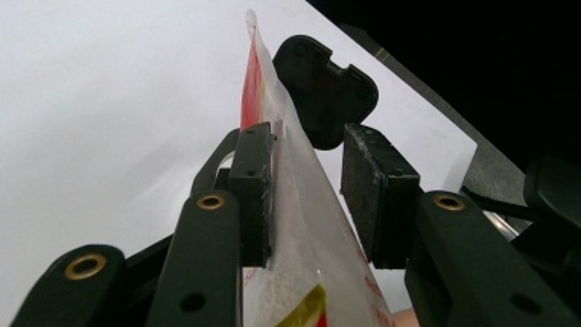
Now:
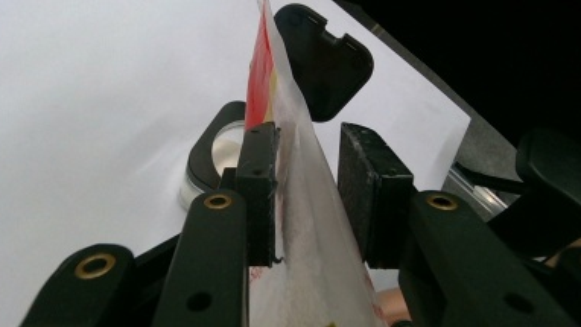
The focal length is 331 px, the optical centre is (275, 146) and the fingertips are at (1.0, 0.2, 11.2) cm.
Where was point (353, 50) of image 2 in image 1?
[358, 81]
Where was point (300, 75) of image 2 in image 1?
[302, 100]
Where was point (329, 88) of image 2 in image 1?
[333, 116]
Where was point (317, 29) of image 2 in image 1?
[322, 60]
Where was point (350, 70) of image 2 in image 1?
[355, 99]
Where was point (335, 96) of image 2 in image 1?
[339, 124]
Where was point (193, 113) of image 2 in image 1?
[199, 138]
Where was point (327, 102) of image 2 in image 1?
[332, 130]
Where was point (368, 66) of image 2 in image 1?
[373, 96]
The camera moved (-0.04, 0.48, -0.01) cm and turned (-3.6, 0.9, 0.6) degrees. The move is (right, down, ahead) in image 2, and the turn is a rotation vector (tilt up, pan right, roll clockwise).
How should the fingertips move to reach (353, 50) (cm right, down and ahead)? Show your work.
In image 1: (358, 81)
Lens distortion: small
Without the rotation = (358, 81) rotated by (3.6, -0.9, -0.6) degrees = (353, 59)
Parallax in y = 59 - 50 = 9 px, too small to triangulate
Depth ≈ 20.5 cm
Right of the camera = (x - centre x) · depth / focal length = (353 - 275) · 20.5 / 331 = 4.8 cm
Down from the camera = (y - centre y) · depth / focal length = (50 - 146) · 20.5 / 331 = -5.9 cm
Offset = (right, down, depth) - fingertips = (4.8, -5.9, 20.5) - (1.0, 0.2, 11.2) = (3.8, -6.1, 9.3) cm
Between the fingers? no
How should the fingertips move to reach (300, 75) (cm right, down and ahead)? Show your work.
In image 1: (302, 100)
Lens distortion: small
Without the rotation = (302, 100) rotated by (3.6, -0.9, -0.6) degrees = (296, 78)
Parallax in x = 296 - 300 = -4 px, too small to triangulate
Depth ≈ 22.7 cm
Right of the camera = (x - centre x) · depth / focal length = (300 - 275) · 22.7 / 331 = 1.7 cm
Down from the camera = (y - centre y) · depth / focal length = (75 - 146) · 22.7 / 331 = -4.9 cm
Offset = (right, down, depth) - fingertips = (1.7, -4.9, 22.7) - (1.0, 0.2, 11.2) = (0.7, -5.1, 11.5) cm
Between the fingers? no
